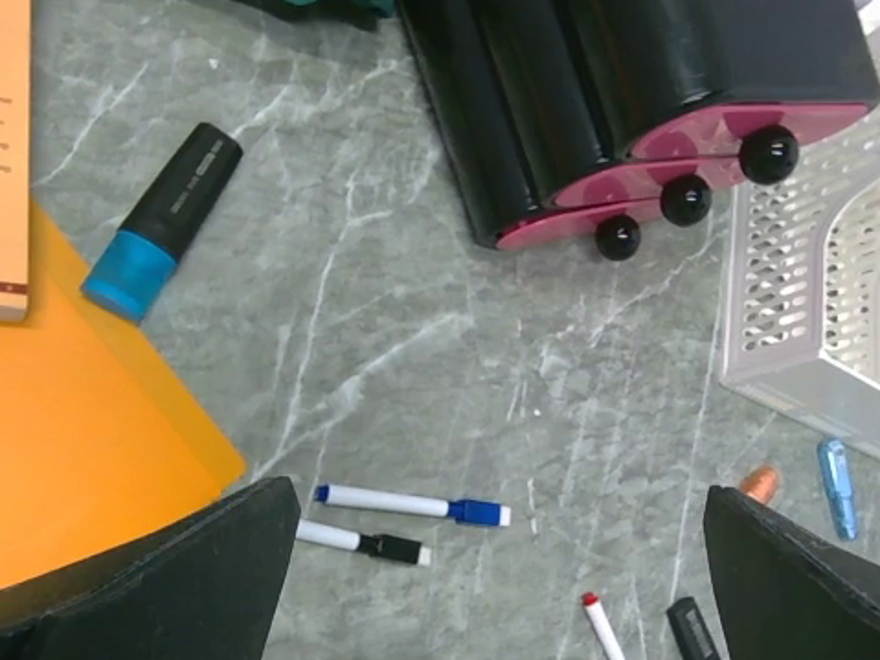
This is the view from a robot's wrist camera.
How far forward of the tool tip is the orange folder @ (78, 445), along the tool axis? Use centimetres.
9.7
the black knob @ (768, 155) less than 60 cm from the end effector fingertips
Yes.
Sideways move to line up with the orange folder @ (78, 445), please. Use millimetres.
185 to the left
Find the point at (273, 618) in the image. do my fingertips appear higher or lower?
Higher.
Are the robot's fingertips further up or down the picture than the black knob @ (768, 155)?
Down.
